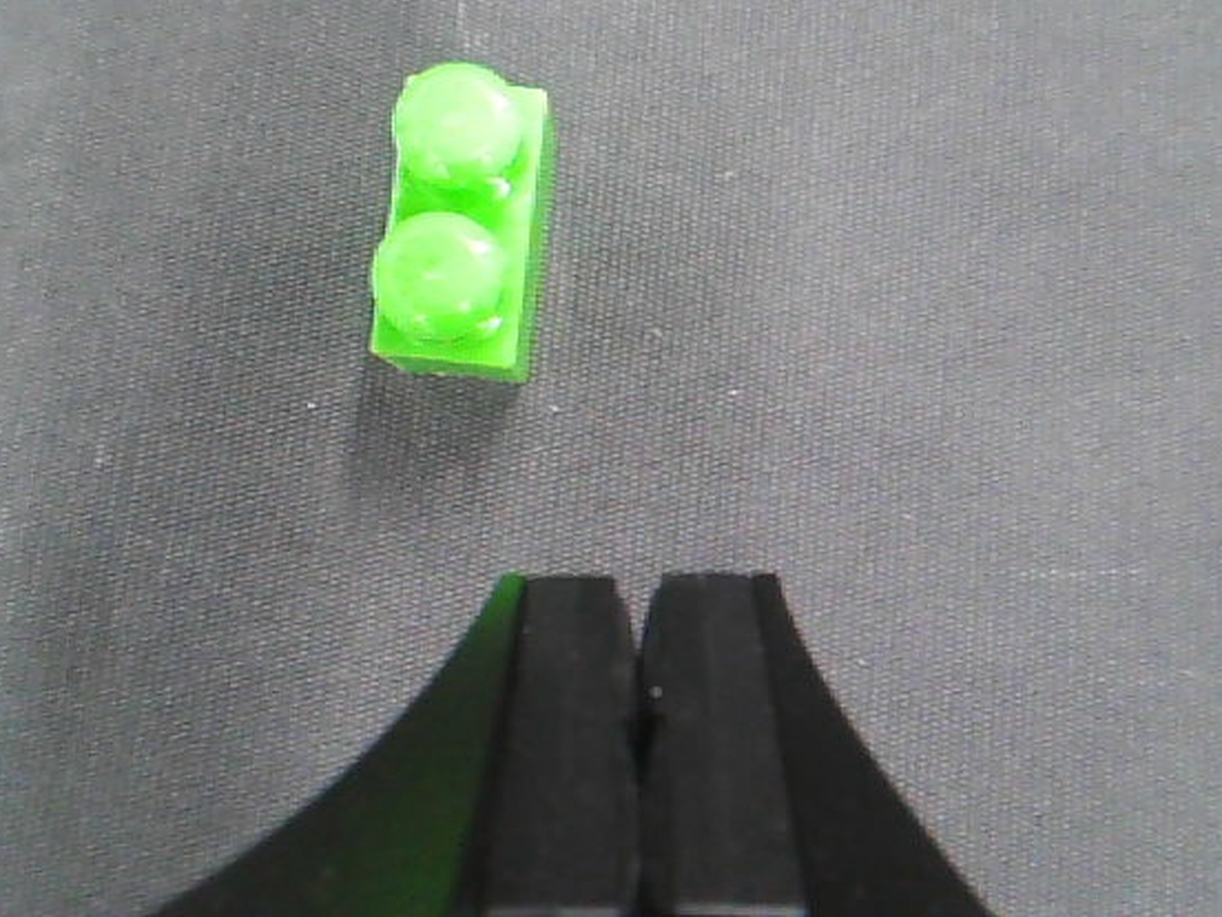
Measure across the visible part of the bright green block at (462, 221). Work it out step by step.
True span ≈ 6.6 cm
Edges: (444, 373), (481, 67)
Apparent span = √((481 − 444)² + (373 − 67)²) = 308 px
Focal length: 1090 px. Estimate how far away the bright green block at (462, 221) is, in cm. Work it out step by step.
Distance = focal length × true span / apparent span = 1090 × 6.6 / 308 = 23.4 cm
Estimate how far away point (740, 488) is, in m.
0.266
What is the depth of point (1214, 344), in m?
0.268
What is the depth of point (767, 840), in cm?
7.2
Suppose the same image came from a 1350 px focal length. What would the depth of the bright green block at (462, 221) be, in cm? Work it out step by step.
Distance = focal length × true span / apparent span = 1350 × 6.6 / 308 = 28.9 cm
